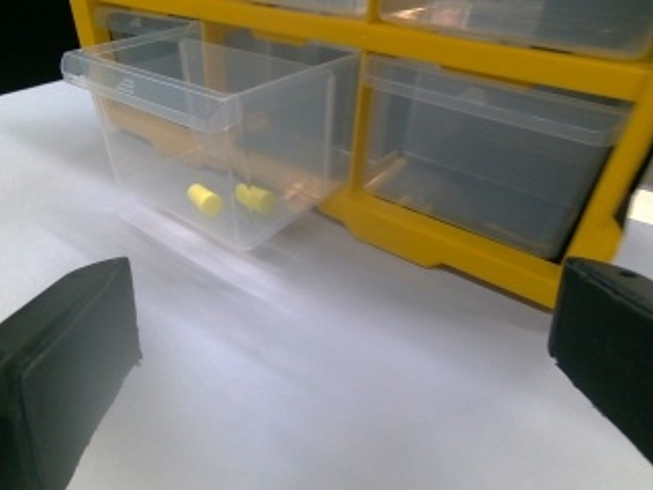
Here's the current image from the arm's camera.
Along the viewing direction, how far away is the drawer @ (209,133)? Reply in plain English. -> It's about 7.2 inches away.
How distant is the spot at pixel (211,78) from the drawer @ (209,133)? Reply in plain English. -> Around 4.1 inches, point to point.
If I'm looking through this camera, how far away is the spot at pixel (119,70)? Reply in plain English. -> The spot at pixel (119,70) sits about 7.7 inches away.
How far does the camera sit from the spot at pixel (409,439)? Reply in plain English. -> It's 6.7 inches away.
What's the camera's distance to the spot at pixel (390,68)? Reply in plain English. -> It's about 8.5 inches away.
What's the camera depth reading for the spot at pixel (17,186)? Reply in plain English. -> 12.0 inches or so.
